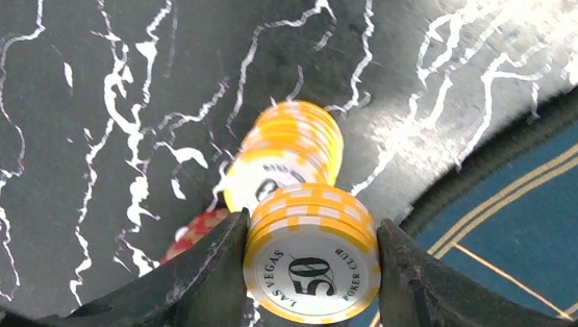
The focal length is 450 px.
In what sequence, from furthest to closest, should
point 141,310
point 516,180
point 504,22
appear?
point 516,180, point 504,22, point 141,310

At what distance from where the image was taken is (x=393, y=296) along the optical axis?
108 millimetres

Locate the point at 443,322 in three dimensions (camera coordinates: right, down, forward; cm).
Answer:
(2.3, 2.4, 6.5)

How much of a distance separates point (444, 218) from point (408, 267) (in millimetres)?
113

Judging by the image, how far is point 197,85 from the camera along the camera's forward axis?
19.3 cm

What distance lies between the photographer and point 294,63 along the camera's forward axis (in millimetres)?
182

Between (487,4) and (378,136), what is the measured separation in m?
0.066

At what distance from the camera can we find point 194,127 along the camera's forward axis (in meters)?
0.203

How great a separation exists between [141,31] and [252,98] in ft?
0.170

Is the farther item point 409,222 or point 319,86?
point 409,222

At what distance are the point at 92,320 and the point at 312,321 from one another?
80mm

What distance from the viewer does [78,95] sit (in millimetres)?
204

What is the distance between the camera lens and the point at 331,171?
0.583 feet

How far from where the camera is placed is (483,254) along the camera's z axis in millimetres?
206

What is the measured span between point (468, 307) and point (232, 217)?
0.272 ft

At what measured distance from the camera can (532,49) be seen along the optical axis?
0.165 m

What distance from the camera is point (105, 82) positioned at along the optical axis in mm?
199

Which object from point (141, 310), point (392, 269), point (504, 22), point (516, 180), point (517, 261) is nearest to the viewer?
point (141, 310)

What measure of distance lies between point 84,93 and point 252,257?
0.123 meters

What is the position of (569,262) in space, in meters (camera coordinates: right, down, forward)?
(0.131, 0.047, 0.201)

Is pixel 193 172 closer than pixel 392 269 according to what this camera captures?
No

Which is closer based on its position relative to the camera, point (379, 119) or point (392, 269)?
point (392, 269)

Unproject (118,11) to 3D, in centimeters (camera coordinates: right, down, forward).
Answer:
(-6.8, -6.0, 18.3)
